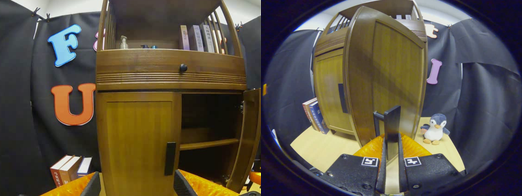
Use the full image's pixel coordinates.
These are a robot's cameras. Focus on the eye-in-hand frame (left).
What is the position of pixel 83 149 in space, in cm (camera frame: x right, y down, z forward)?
(-31.9, 38.3, 88.7)

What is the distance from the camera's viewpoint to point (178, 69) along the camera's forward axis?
1.443ft

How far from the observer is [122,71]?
44.7 centimetres

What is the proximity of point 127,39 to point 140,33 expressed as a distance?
8.9 cm

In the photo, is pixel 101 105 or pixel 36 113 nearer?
pixel 101 105

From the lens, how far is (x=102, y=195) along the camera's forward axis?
58.8cm

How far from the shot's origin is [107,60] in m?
0.450

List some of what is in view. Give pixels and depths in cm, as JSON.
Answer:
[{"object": "wooden double-door shoe cabinet", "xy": [168, 79], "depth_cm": 43.9}]

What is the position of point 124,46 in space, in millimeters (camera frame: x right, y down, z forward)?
(-36, -319, 753)

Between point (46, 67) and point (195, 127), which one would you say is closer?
point (195, 127)

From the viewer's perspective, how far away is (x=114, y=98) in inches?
17.54

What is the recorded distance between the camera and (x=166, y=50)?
446mm

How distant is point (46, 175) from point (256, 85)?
1797 millimetres

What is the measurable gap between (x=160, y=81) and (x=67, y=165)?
0.487 meters

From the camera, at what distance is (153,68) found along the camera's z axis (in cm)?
44.4

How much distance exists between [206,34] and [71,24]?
0.898m

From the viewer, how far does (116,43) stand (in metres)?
0.807

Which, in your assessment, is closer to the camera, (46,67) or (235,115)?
(235,115)
